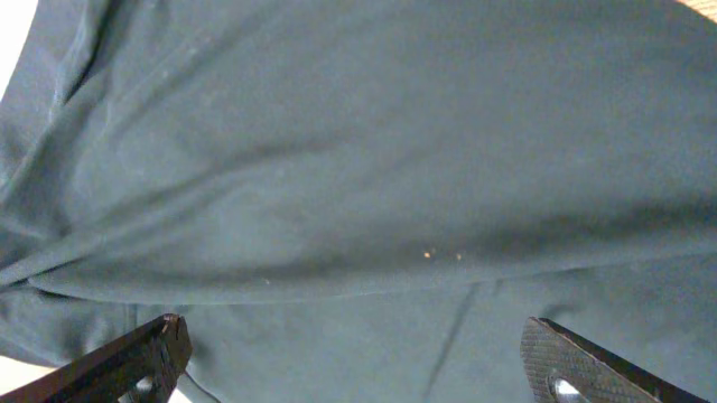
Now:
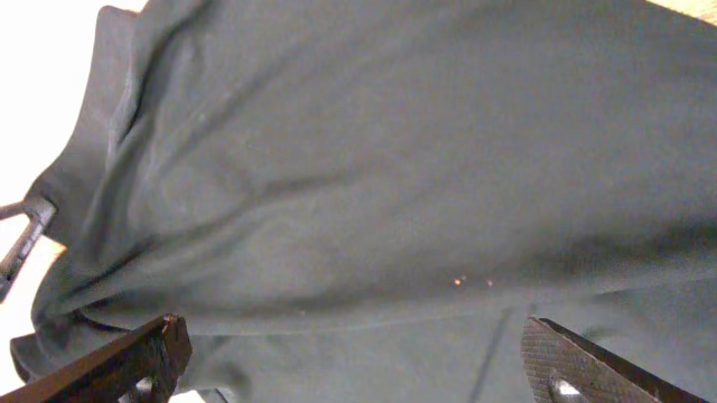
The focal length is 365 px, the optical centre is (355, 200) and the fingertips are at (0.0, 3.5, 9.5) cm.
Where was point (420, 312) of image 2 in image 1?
[387, 285]
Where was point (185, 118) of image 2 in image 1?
[147, 72]
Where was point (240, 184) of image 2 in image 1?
[205, 147]
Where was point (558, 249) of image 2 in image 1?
[527, 226]
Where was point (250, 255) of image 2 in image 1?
[215, 223]
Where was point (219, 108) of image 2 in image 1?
[184, 64]
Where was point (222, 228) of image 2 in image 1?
[184, 194]
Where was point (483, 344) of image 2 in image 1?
[449, 318]
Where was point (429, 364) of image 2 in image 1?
[394, 337]
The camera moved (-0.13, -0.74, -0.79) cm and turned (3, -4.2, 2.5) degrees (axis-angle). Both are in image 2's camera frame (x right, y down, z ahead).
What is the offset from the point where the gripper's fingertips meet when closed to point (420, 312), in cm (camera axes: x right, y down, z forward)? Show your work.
Same point in image 1: (387, 285)
Lens distortion: small
With the camera's turn undone = (387, 285) rotated by (-3, 4.2, -2.5) degrees = (419, 304)
Parallax in y = 304 − 312 = -8 px, too small to triangulate
Depth by eye ≈ 24.0 cm
Right of the camera = (x − centre x) × depth ÷ focal length = (420 − 355) × 24.0 ÷ 365 = 4.3 cm
Down from the camera = (y − centre y) × depth ÷ focal length = (312 − 200) × 24.0 ÷ 365 = 7.4 cm
Offset = (right, down, depth) − fingertips = (4.3, 7.4, 24.0) − (0.0, 3.5, 9.5) = (4.3, 3.9, 14.5) cm
Between the fingers? no
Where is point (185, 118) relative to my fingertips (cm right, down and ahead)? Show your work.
Same point in image 1: (147, 72)
Lens distortion: small, but the shift is too small to rely on once the turn is undone
Depth by eye ≈ 27.9 cm
Right of the camera = (x − centre x) × depth ÷ focal length = (185 − 355) × 27.9 ÷ 365 = -13.0 cm
Down from the camera = (y − centre y) × depth ÷ focal length = (118 − 200) × 27.9 ÷ 365 = -6.3 cm
Offset = (right, down, depth) − fingertips = (-13.0, -6.3, 27.9) − (0.0, 3.5, 9.5) = (-13.0, -9.8, 18.4) cm
Between the fingers? no
